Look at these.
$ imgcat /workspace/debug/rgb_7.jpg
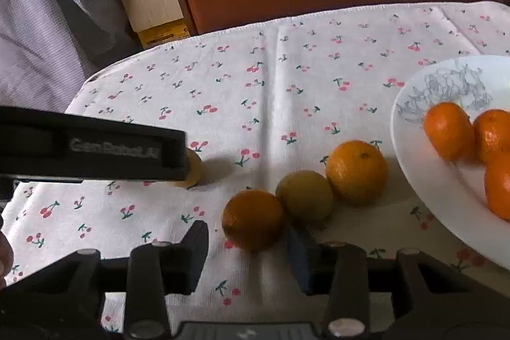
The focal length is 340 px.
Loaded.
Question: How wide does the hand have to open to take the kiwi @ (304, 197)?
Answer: 2.6 cm

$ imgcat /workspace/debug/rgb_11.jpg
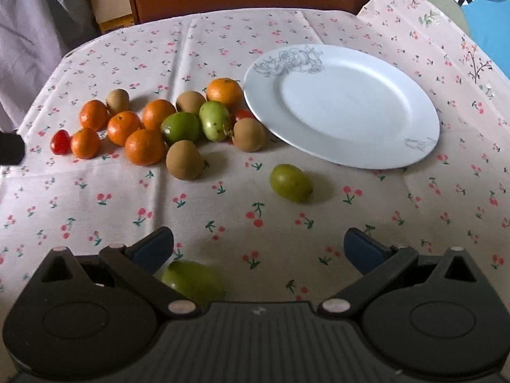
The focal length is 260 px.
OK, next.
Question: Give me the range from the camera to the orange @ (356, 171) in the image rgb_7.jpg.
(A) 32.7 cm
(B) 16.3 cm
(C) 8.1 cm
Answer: B

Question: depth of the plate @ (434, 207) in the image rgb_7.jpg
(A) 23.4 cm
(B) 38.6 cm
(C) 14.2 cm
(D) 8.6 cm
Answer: C

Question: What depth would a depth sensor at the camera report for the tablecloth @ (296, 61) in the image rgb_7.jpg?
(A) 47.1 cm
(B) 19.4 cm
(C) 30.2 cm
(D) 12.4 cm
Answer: C

